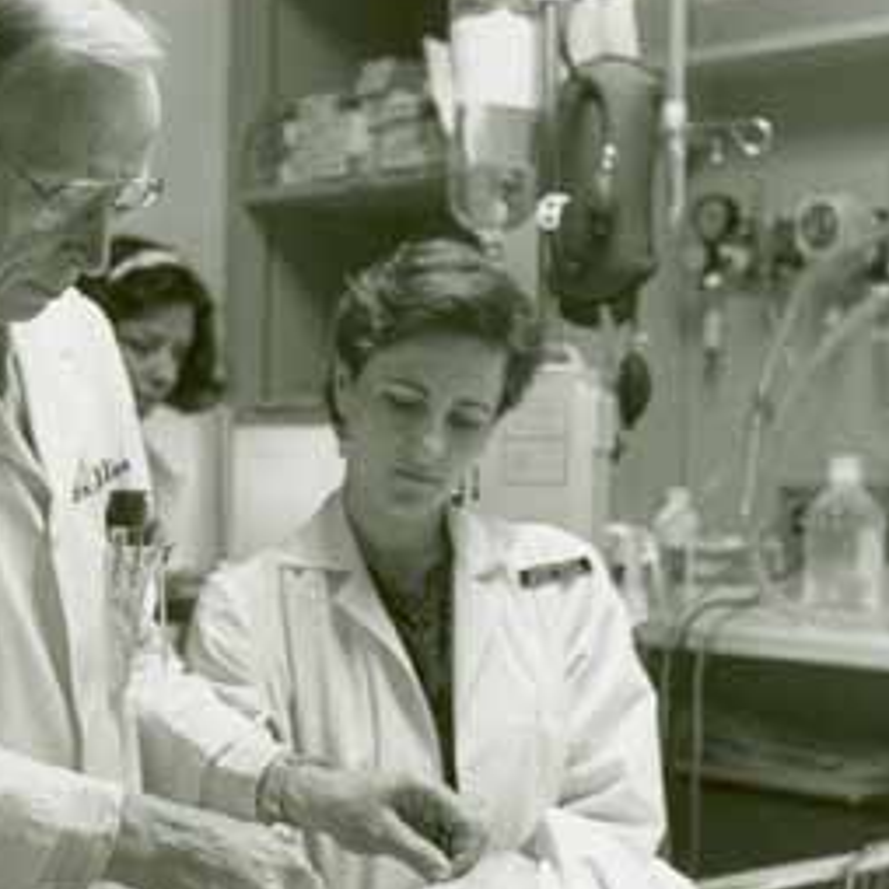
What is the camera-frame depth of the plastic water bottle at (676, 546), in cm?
223.0
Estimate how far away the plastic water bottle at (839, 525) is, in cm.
217.6
